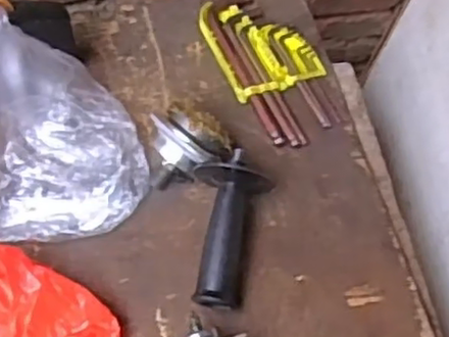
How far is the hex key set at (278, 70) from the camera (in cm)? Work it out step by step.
Opposite edges: (208, 1), (301, 147)
Physical span ~ 16.6 cm
Span in pixels = sqrt((301 - 208)**2 + (147 - 1)**2) = 173 px
Focal length ~ 690 px
Distance = focal length * physical span / span in pixels = 690 * 16.6 / 173 = 66.2 cm
